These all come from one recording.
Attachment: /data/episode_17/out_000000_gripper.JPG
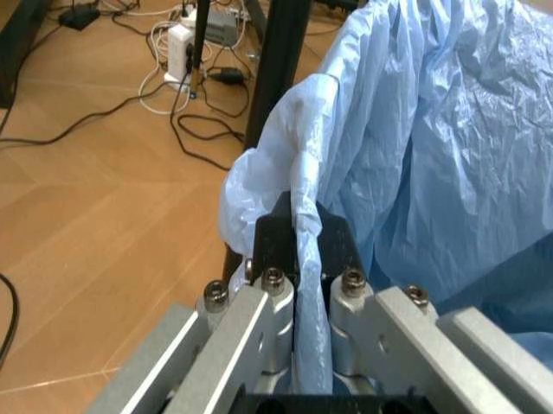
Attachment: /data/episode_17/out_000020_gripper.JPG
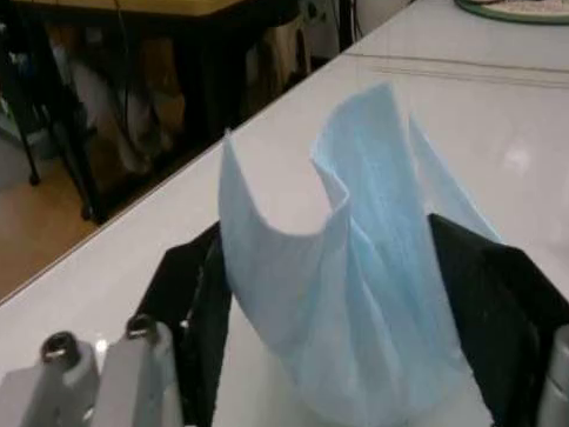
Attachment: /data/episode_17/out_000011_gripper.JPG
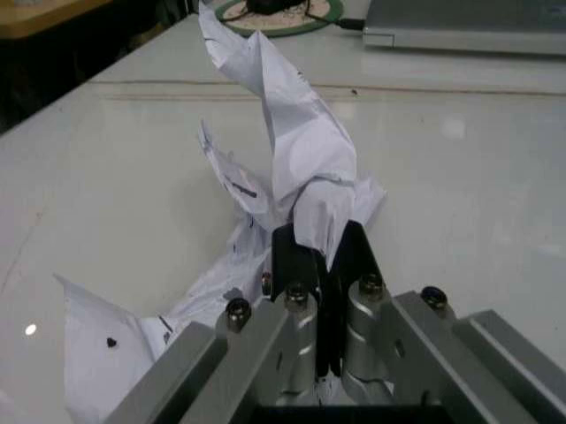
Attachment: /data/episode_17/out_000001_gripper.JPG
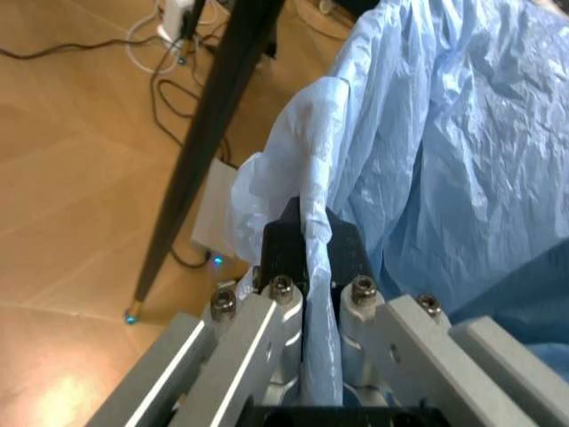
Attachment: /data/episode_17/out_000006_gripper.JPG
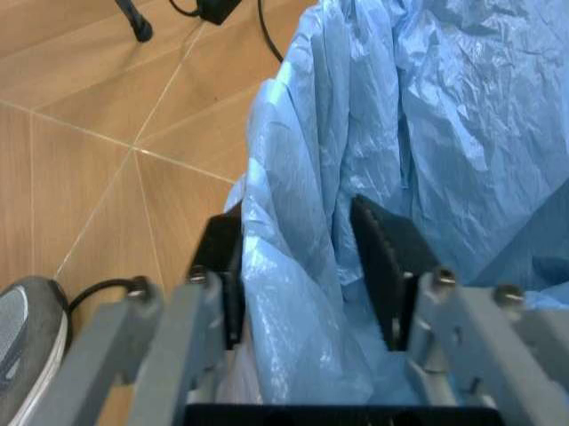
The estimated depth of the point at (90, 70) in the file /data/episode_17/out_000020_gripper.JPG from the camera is 153 cm.
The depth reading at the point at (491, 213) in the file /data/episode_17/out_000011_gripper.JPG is 17 cm.
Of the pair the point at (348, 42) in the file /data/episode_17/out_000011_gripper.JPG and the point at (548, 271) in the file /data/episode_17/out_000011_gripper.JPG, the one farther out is the point at (348, 42) in the file /data/episode_17/out_000011_gripper.JPG.
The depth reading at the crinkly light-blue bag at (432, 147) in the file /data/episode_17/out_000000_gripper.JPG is 17 cm.
